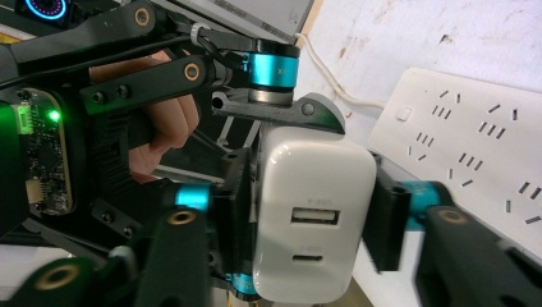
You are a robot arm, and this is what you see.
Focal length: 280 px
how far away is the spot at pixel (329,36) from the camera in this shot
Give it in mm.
466 millimetres.
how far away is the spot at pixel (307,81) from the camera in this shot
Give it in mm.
493 millimetres.
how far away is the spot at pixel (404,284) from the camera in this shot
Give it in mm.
247 millimetres.
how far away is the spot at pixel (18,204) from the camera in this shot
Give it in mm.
82 millimetres.
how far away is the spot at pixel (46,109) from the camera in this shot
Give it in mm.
75 millimetres.
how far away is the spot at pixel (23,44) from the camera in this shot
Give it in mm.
71 millimetres.
